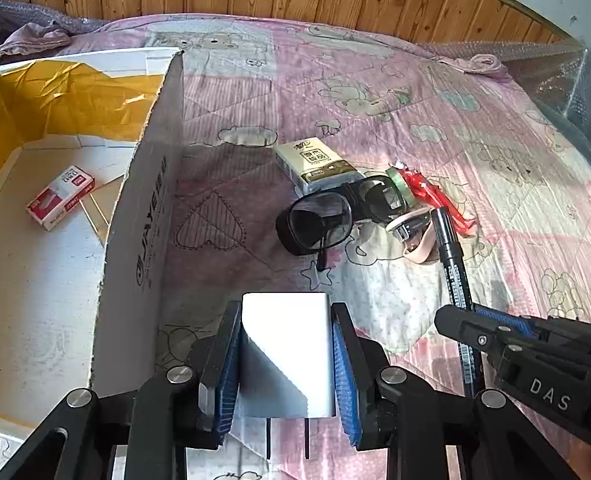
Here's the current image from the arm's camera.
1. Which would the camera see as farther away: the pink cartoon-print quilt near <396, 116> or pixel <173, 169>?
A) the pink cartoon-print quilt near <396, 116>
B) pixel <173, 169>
A)
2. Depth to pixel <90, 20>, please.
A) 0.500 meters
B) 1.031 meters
A)
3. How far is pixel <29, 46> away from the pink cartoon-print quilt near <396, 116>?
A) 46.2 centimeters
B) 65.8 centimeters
B)
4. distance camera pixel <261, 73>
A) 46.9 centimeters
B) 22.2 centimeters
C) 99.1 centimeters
A)
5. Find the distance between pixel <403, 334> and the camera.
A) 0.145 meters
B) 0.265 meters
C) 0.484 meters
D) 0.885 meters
B)
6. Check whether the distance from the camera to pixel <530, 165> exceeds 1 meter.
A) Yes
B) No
B)
